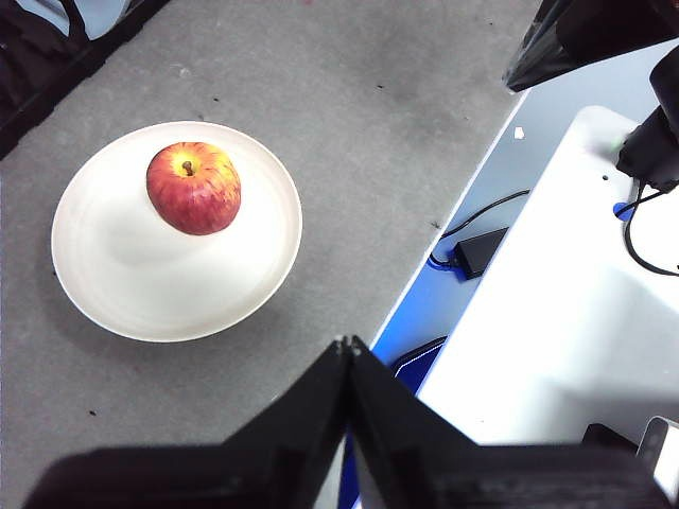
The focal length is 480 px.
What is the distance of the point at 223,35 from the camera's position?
50.9 cm

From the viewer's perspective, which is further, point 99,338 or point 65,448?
point 99,338

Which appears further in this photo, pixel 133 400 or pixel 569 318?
pixel 569 318

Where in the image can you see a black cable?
(497, 203)

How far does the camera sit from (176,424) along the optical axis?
0.37 m

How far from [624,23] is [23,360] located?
453 mm

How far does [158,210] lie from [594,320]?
14.46 inches

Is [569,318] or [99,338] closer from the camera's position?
[99,338]

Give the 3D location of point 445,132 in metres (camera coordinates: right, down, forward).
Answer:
(0.098, -0.124, 0.483)

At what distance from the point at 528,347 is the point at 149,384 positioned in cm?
30.7

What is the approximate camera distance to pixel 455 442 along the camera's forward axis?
7.7 cm

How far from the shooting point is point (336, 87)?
0.49 meters

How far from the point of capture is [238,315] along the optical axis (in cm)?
38.6

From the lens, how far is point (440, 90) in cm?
50.2

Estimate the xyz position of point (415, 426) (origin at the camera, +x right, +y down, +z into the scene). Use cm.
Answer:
(1.2, 3.0, 8.3)

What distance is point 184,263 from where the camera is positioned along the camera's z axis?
40.8 cm

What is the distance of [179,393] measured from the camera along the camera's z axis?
1.234 ft

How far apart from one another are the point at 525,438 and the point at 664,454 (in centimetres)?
9.2
